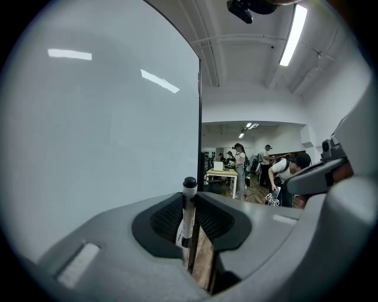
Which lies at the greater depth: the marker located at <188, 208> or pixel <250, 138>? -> pixel <250, 138>
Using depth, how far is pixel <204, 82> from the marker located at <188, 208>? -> 128.8 inches
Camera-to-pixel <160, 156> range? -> 7.7 inches
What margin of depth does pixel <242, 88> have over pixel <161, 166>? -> 75.3 inches
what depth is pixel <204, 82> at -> 96.6 inches
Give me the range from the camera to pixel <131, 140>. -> 5.5 inches
